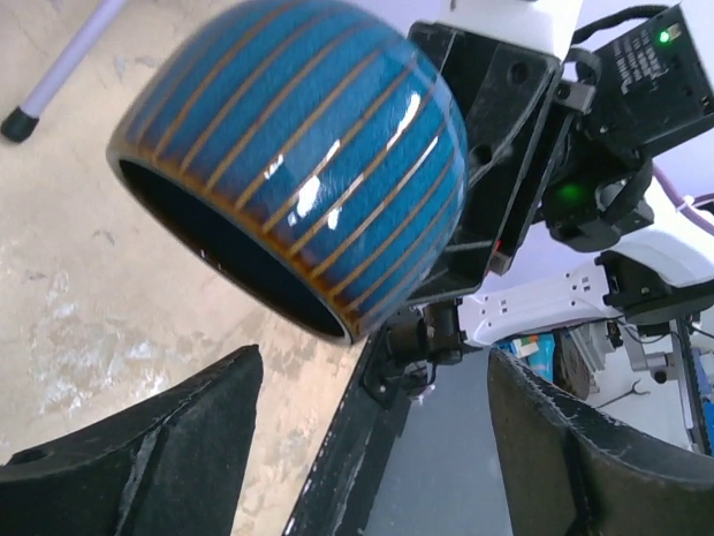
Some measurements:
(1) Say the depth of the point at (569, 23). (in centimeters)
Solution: 19.8cm
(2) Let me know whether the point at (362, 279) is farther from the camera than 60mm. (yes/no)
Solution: yes
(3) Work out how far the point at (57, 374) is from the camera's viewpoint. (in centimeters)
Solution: 41.0cm
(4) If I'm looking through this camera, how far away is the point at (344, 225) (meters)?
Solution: 0.104m
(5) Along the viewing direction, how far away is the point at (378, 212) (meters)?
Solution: 0.106m
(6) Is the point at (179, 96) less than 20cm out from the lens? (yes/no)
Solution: yes
